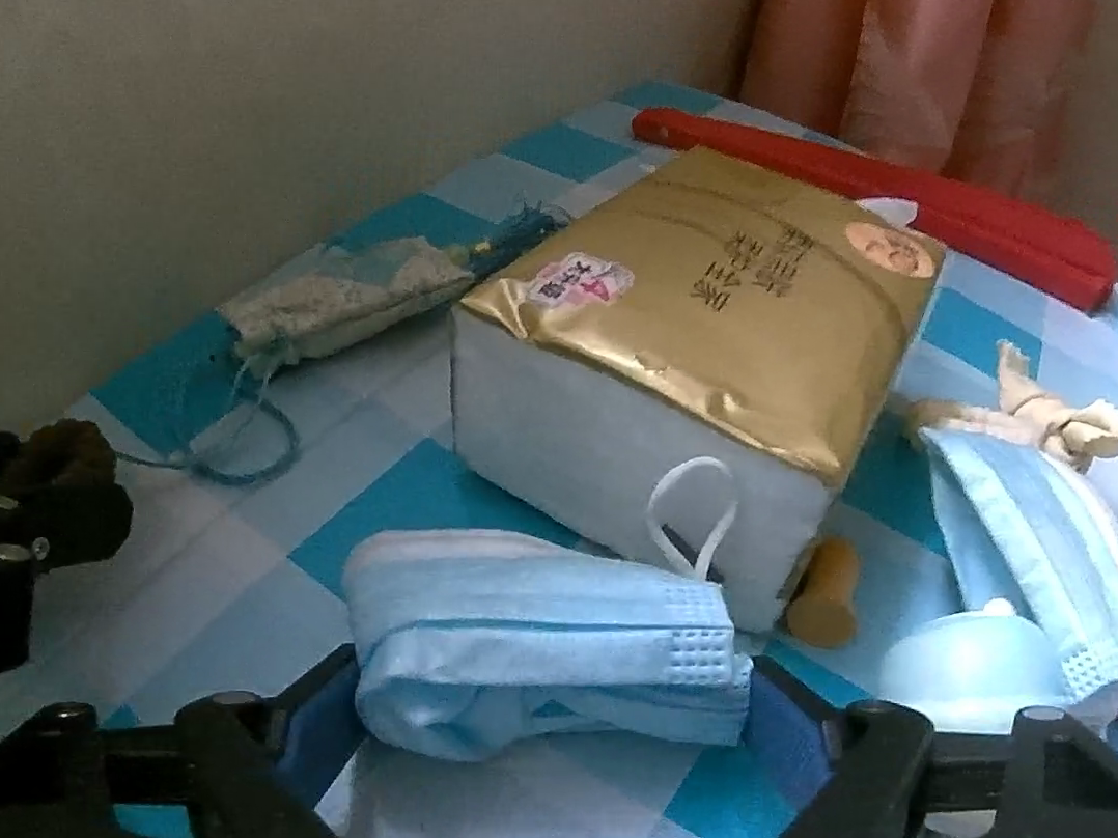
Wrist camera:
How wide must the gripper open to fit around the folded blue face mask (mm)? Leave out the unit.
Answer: 37
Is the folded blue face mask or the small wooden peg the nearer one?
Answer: folded blue face mask
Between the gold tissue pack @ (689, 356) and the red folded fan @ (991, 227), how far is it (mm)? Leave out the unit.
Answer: 277
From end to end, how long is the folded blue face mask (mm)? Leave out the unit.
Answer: 67
